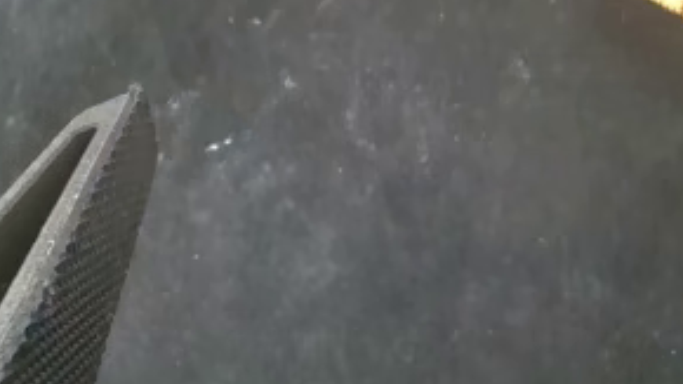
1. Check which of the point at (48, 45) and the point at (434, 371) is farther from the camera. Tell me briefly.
The point at (48, 45) is further away.
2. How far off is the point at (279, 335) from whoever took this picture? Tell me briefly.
About 258 millimeters from the camera.
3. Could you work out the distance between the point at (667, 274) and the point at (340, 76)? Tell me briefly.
About 136 millimeters, straight-line.
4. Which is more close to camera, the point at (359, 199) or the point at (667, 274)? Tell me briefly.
It looks like the point at (667, 274) is nearer.
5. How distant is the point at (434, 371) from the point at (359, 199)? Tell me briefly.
The distance is about 65 millimeters.
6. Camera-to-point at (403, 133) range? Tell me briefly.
That's 272 millimeters.
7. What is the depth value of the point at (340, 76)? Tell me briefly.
The camera is 291 millimeters from the point at (340, 76).
